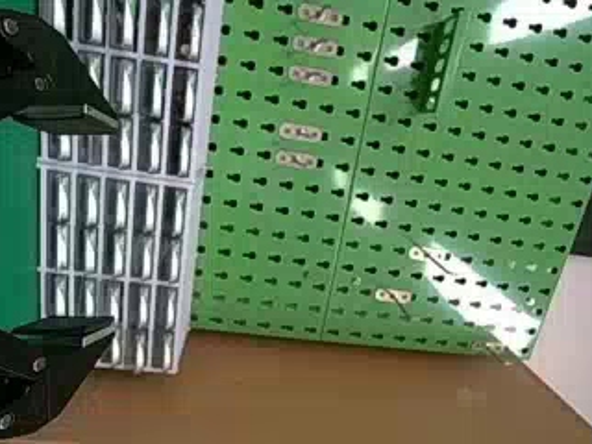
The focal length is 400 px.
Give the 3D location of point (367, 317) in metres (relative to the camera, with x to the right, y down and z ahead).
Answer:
(0.153, 0.206, 0.864)

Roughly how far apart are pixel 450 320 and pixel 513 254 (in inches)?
7.68

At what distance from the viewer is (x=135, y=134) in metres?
0.575

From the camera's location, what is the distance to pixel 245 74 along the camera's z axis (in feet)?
2.332

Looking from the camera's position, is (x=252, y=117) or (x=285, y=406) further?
(x=252, y=117)

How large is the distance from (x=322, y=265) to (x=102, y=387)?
45.5 cm

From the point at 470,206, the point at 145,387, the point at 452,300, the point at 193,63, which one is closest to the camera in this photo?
the point at 193,63

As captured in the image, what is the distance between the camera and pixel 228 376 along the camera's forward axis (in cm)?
73.5

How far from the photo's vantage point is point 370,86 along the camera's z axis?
2.405 feet

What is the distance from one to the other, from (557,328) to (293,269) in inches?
29.81

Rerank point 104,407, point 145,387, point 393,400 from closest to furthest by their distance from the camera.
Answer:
point 104,407 → point 145,387 → point 393,400

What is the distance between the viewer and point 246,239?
0.795 m

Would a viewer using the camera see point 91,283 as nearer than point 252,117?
Yes

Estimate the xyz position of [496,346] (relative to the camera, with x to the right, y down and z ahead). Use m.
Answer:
(0.458, 0.286, 0.912)

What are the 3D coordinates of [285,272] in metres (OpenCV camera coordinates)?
(-0.021, 0.105, 0.821)

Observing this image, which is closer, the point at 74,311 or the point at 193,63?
the point at 193,63

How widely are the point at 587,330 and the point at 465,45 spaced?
2.750 feet

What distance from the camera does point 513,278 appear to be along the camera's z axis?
867 mm

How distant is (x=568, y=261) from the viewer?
1005 mm

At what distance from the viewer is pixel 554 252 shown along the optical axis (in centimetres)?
85.8

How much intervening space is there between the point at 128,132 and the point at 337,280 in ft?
1.606

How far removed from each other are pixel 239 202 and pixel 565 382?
1030mm

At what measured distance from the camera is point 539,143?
0.787 m
